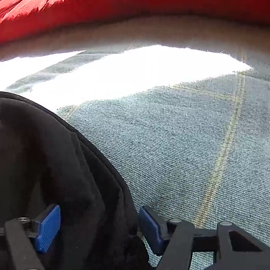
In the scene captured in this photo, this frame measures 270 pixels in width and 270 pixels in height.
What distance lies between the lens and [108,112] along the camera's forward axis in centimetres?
22.8

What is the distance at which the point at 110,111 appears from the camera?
0.750ft

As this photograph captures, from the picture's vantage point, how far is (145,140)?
193 millimetres

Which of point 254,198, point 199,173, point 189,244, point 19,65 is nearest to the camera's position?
point 189,244

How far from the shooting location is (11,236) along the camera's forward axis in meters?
0.07

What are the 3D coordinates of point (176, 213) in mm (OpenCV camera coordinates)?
(29, 52, 146)

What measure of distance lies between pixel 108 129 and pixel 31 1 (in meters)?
0.52

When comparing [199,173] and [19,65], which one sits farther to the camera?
[19,65]

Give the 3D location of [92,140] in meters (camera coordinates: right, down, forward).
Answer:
(-0.039, 0.005, 0.207)

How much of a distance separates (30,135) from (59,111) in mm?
50

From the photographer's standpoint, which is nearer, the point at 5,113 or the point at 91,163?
the point at 91,163

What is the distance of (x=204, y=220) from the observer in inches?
5.43

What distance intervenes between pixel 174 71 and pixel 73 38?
10.25 inches

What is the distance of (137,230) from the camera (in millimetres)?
122

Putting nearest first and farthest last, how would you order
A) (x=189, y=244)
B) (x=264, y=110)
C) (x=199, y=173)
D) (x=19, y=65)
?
(x=189, y=244)
(x=199, y=173)
(x=264, y=110)
(x=19, y=65)

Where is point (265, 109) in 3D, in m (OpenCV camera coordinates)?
(0.124, -0.026, 0.190)

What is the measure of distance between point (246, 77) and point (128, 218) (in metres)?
0.20

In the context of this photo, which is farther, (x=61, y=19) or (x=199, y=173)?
(x=61, y=19)

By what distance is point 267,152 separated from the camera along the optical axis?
16.0cm

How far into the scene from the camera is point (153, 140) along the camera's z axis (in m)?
0.19

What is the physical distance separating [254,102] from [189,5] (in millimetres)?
228

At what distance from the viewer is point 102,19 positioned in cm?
41.9

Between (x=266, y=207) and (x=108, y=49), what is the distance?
0.30m
